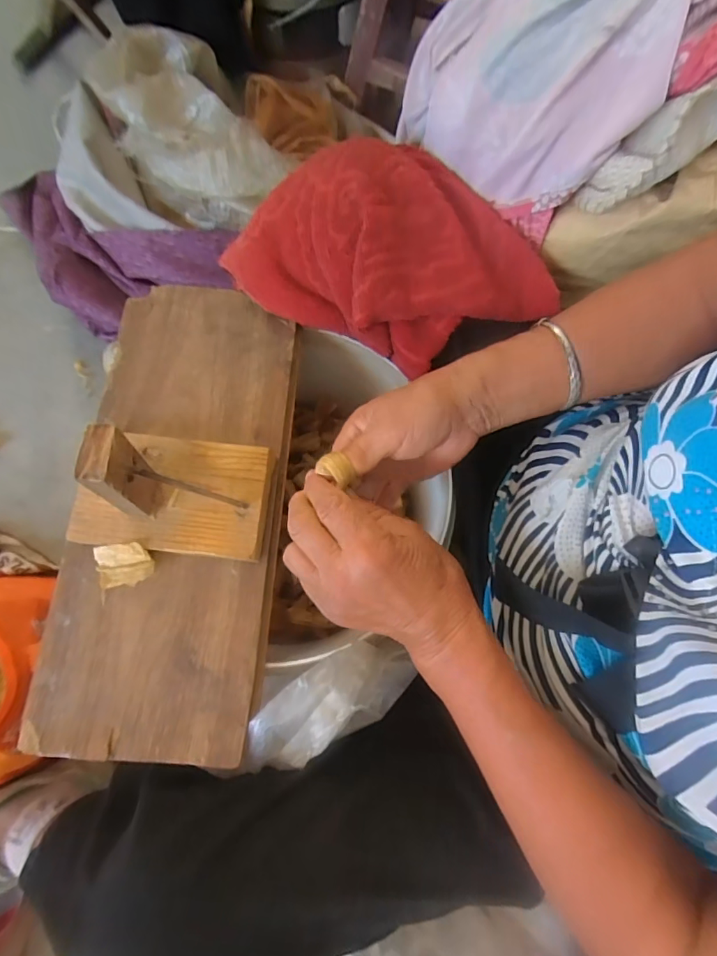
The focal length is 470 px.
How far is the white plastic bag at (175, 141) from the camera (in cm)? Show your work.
Edge pixels: (57, 165), (295, 163)
True size ≈ 32.6 cm
Size in pixels = sqrt((295 - 57)^2 + (165 - 163)^2) = 238 px
Depth = focal length * true size / size in pixels = 470 * 32.6 / 238 = 64.4 cm
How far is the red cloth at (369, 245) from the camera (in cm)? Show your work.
Edge pixels: (326, 148), (530, 322)
True size ≈ 22.6 cm
Size in pixels = sqrt((530 - 326)^2 + (322 - 148)^2) = 268 px
Depth = focal length * true size / size in pixels = 470 * 22.6 / 268 = 39.6 cm
